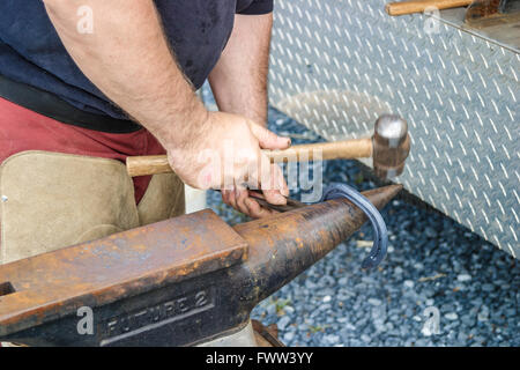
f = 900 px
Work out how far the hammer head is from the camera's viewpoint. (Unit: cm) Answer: ~115.2 centimeters
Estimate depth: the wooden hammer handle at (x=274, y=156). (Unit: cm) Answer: ~118.4 centimeters
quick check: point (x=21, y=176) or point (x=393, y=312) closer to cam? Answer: Point (x=21, y=176)
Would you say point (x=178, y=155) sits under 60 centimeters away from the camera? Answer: No
